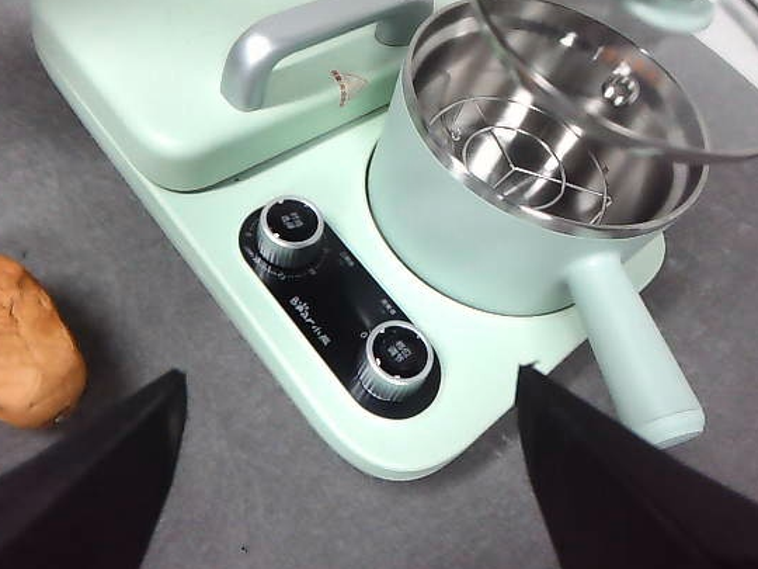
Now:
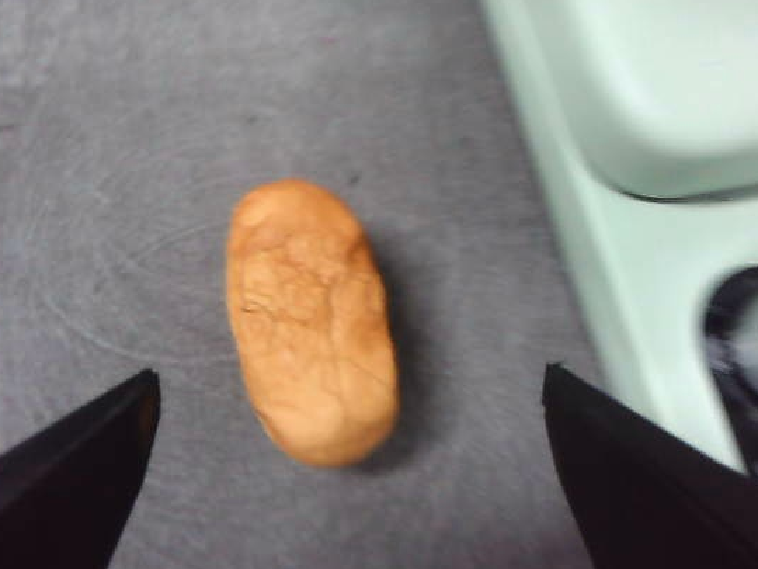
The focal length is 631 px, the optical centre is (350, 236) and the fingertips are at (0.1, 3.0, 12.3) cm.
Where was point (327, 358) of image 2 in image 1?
[21, 347]
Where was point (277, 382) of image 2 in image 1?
out of view
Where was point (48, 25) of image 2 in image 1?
out of view
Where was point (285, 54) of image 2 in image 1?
out of view
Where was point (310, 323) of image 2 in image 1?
[3, 331]
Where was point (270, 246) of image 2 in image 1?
out of view
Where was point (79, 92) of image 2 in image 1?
out of view
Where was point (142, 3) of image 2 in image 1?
out of view
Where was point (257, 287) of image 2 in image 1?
out of view
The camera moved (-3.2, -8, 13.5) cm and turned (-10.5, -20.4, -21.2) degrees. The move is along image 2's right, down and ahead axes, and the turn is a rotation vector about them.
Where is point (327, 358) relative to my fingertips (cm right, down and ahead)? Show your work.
Match in image 1: (21, 347)
Lens distortion: small
Without the rotation = (21, 347) rotated by (10.5, 20.4, 21.2) degrees = (272, 152)
Disparity in y = 152 − 358 = -206 px
Pixels from centre = 152 − 236 = -84 px
Depth = (focal length × move down − pixels from centre × move ahead) ÷ disparity = (631 × (-8) − (-84) × 13.5) ÷ (-206) = (-5048 − (-1134)) ÷ (-206) = -3914 ÷ (-206) = 19.0 cm
Right of the camera = (x − centre x) × depth ÷ focal length = (327 − 350) × 19.0 ÷ 631 = -0.7 cm
Down from the camera = (y − centre y) × depth ÷ focal length = (358 − 236) × 19.0 ÷ 631 = 3.7 cm
From the fingertips = (right, down, depth) − fingertips = (-0.7, 3.7, 19.0) − (0.1, 3.0, 12.3) = (-0.8, 0.7, 6.7) cm
If I closed now, would that point be between the fingertips? no
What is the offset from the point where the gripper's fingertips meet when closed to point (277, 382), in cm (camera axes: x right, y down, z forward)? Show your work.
Match in image 1: out of view, so can't triangulate
Depth ≈ 18.8 cm
Right of the camera = (x − centre x) × depth ÷ focal length = (277 − 350) × 18.8 ÷ 631 = -2.2 cm
Down from the camera = (y − centre y) × depth ÷ focal length = (382 − 236) × 18.8 ÷ 631 = 4.3 cm
From the fingertips = (right, down, depth) − fingertips = (-2.2, 4.3, 18.8) − (0.1, 3.0, 12.3) = (-2.3, 1.3, 6.5) cm
If I closed now, would that point be between the fingertips? no
